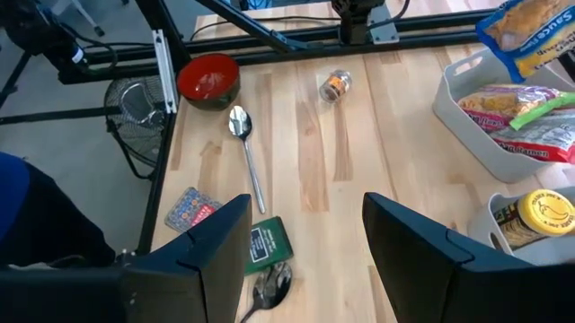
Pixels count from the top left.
Prompt: Distance the end effector must still advance to come level with the ramen packet @ <526, 32>? Measure in cm.
Response: 27.1

Prompt: fingertips to the yellow printed lid @ <545, 209> under 70 centimeters? (yes/no)
Response: yes

Prompt: Work out how much the end effector should move sideways and vertically to point at the ramen packet @ <526, 32>. Measure in cm. Positive means right and up.
Response: (+26.7, +7.5)

